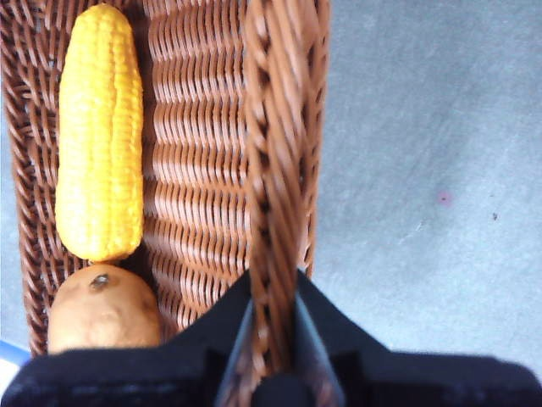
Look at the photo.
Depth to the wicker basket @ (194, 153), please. ~194 mm
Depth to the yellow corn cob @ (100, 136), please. ~197 mm
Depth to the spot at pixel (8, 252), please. ~365 mm
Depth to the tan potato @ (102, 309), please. ~183 mm
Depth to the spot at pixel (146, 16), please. ~210 mm
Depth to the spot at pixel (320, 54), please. ~107 mm
